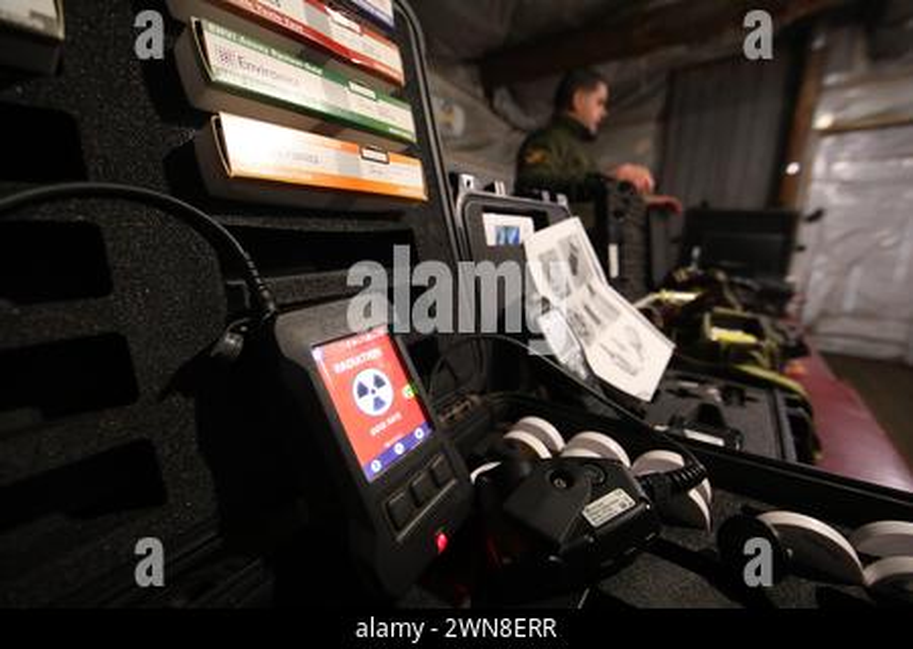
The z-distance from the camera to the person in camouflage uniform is 5.8 feet.
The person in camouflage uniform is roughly 1.4 feet across.
